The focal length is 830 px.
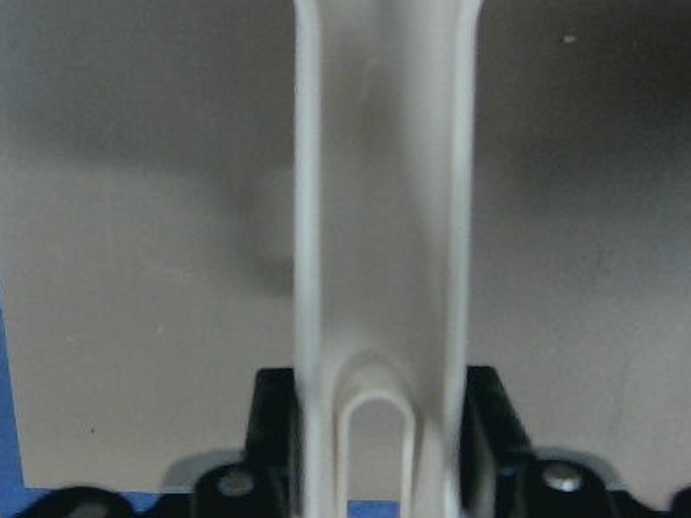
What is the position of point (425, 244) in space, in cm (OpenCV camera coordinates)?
(1.6, -0.3, 16.1)

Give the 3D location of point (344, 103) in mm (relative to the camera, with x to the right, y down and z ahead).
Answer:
(0, -31, 162)

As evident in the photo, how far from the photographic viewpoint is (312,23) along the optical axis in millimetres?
146

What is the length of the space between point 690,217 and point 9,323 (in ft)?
0.642

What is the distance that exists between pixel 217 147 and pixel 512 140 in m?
0.079

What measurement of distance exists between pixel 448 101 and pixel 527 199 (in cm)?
7.7

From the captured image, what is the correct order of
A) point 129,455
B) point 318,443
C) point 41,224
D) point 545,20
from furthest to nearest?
point 129,455 > point 41,224 > point 545,20 > point 318,443

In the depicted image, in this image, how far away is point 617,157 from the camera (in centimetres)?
22.0

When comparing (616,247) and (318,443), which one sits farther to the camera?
(616,247)

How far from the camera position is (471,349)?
0.245 m

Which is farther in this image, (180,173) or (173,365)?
(173,365)

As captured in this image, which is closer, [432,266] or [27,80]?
[432,266]

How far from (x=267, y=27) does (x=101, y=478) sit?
152mm

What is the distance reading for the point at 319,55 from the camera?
6.04 inches

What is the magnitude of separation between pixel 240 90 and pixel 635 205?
11.1cm

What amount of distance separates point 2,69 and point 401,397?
137 millimetres

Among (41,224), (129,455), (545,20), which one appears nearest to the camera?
(545,20)

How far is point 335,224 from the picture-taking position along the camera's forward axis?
16.4 cm

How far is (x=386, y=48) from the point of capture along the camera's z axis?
0.161m

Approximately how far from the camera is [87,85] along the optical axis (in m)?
0.213

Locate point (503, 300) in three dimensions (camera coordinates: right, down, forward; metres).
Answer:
(0.045, 0.012, 0.238)

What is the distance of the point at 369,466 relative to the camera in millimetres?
247

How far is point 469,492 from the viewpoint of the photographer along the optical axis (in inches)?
5.60
